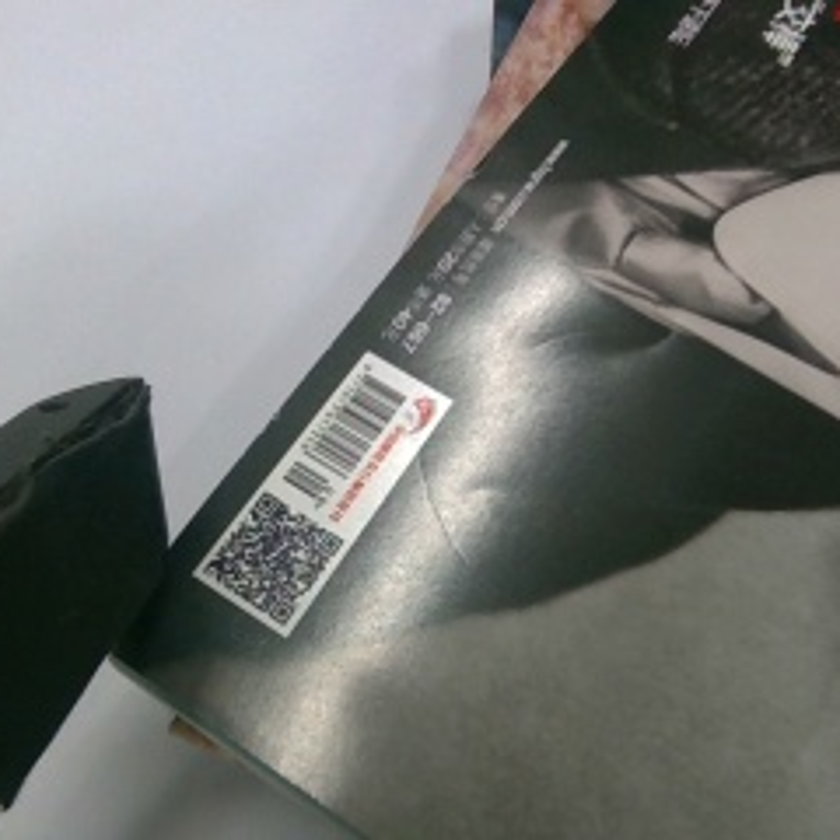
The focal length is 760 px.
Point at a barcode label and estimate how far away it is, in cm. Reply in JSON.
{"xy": [330, 477], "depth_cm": 10.4}
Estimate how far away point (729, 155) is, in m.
0.135
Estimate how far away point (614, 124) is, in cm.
13.5
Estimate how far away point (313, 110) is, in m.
0.178
